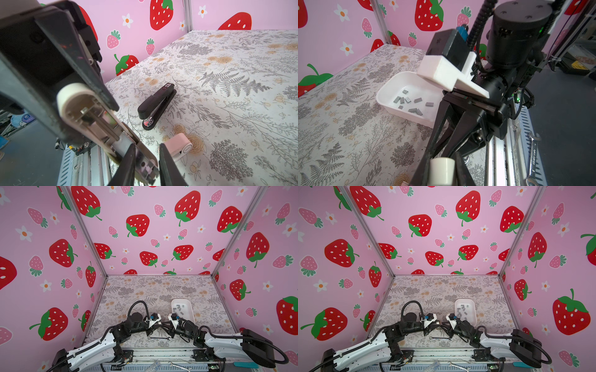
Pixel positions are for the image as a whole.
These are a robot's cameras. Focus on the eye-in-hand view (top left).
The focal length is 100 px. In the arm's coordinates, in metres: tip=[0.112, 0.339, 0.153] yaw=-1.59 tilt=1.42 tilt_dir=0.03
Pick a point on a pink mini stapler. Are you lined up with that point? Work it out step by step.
Pink mini stapler: at (177, 146)
Going straight down, the gripper lands at: (146, 149)
Gap right in the picture ≈ 0.023 m
Gap up in the picture ≈ 0.051 m
Picture right, in the arm's axes = (cos(yaw), sin(yaw)) = (cos(-1.59), sin(-1.59)) = (-0.019, -1.000)
Picture up, in the arm's axes = (-sin(yaw), cos(yaw)) = (1.000, -0.019)
Move = gap right × picture right + gap up × picture up = 0.023 × (-0.019, -1.000) + 0.051 × (1.000, -0.019) = (0.051, -0.024) m
Target = tip + move = (0.112, 0.339) + (0.051, -0.024) = (0.163, 0.315) m
Distance to move = √(0.051² + (-0.024)²) = 0.056 m
Lined up (within 0.02 m)? 0.056 ≥ 0.02, so no
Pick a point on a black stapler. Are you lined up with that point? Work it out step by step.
Black stapler: at (157, 104)
Going straight down, the gripper lands at: (146, 149)
Gap right in the picture ≈ -0.004 m
Gap up in the picture ≈ 0.160 m
Picture right, in the arm's axes = (cos(yaw), sin(yaw)) = (cos(-1.59), sin(-1.59)) = (-0.019, -1.000)
Picture up, in the arm's axes = (-sin(yaw), cos(yaw)) = (1.000, -0.019)
Move = gap right × picture right + gap up × picture up = -0.004 × (-0.019, -1.000) + 0.160 × (1.000, -0.019) = (0.160, 0.001) m
Target = tip + move = (0.112, 0.339) + (0.160, 0.001) = (0.272, 0.340) m
Distance to move = √(0.160² + 0.001²) = 0.160 m
Lined up (within 0.02 m)? 0.160 ≥ 0.02, so no
